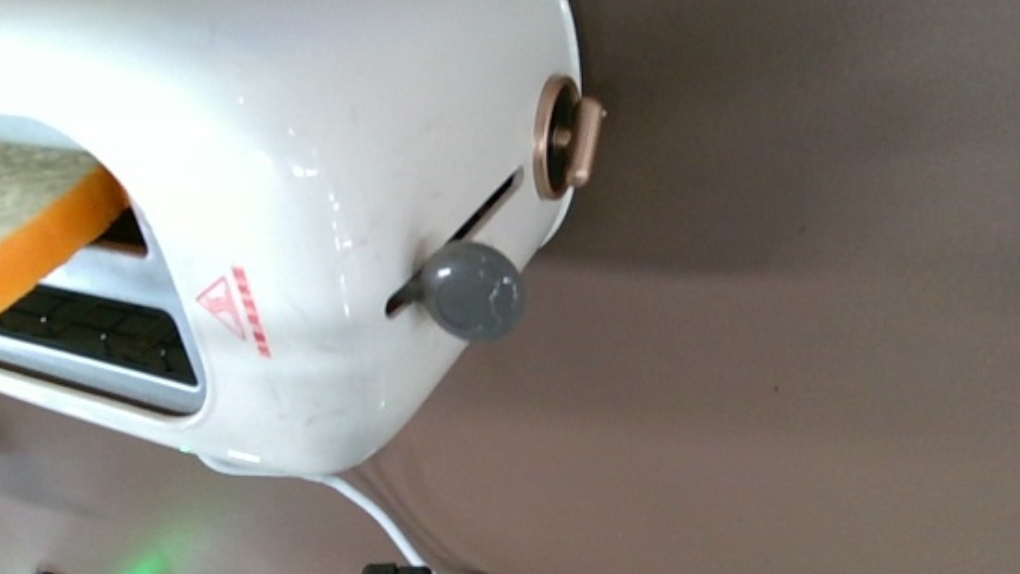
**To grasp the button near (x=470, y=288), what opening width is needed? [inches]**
I'd put it at 0.9 inches.

